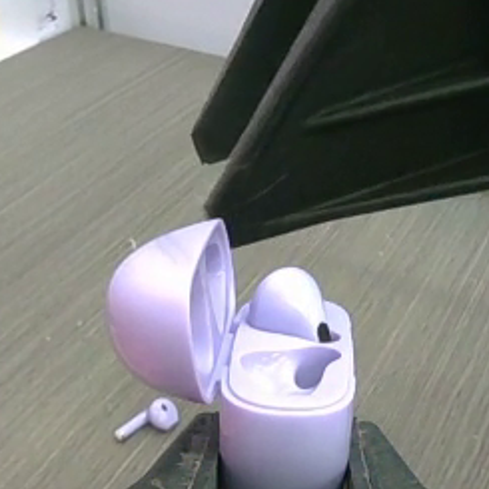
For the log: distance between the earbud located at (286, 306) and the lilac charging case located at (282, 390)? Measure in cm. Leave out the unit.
2.3
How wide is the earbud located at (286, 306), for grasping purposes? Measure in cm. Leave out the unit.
1.2
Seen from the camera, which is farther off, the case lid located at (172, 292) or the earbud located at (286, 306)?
earbud
